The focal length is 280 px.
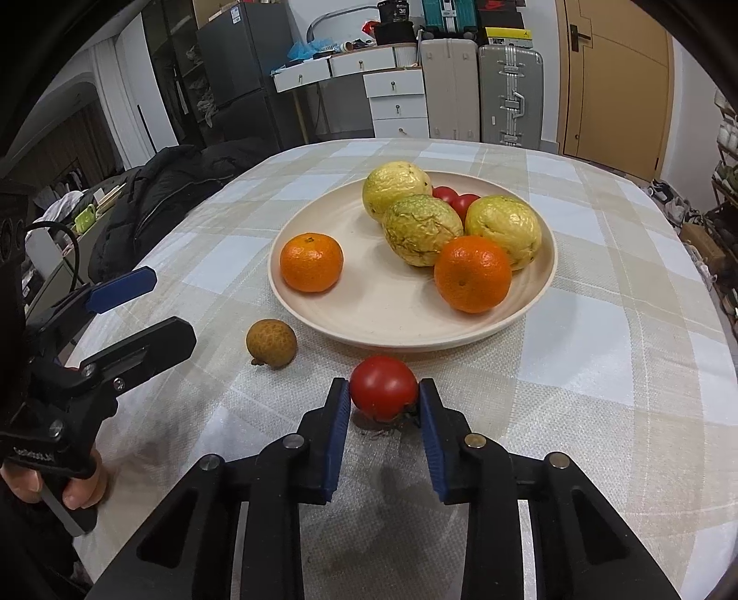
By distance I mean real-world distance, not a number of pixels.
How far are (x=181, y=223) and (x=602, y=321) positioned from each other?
53.8cm

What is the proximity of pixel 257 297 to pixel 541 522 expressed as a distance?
219mm

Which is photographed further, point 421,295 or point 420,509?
point 421,295

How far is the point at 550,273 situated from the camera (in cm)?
15.0

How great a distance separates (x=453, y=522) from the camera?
0.10 m

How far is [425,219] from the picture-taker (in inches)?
6.49

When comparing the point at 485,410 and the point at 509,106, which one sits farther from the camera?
the point at 509,106

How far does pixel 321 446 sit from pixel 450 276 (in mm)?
112

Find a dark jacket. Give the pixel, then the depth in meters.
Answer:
(161, 199), 0.533 meters

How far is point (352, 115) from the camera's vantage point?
2212 millimetres

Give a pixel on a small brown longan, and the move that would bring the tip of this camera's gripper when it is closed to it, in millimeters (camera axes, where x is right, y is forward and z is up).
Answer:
(271, 343), offset (-62, 19, 23)

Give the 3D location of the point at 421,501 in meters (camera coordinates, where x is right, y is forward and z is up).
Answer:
(0.018, 0.109, -0.082)

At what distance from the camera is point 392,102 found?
1.55 meters

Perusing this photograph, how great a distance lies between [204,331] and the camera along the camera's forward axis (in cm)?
19.1

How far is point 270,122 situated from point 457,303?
2.64m

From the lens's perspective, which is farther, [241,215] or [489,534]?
[241,215]

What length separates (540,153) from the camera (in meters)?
0.37

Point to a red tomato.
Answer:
(383, 387)

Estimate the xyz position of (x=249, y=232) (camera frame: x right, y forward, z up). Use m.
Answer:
(-0.145, 0.276, 0.095)

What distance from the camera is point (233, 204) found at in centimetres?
34.5

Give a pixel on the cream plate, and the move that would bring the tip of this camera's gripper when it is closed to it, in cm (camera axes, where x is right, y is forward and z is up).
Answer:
(383,319), offset (0.0, 4.6, 3.7)
